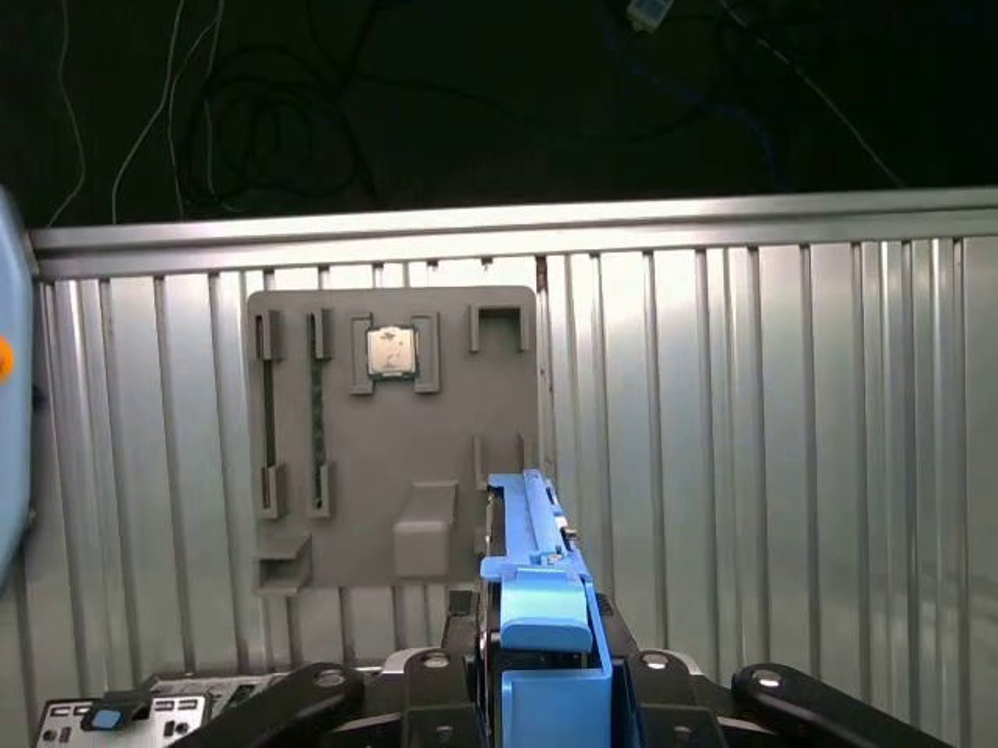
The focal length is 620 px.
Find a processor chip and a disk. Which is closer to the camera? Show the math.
Processor chip: at (392, 351), depth ~ 43.3 cm
Disk: at (530, 585), depth ~ 13.4 cm
Depths: 13.4 < 43.3
Closer: disk
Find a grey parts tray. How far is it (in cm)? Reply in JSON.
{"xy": [398, 468], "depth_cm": 44.9}
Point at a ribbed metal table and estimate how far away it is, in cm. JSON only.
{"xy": [749, 437], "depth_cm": 46.6}
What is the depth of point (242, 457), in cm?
45.1
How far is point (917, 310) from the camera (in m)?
0.47
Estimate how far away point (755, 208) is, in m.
0.46
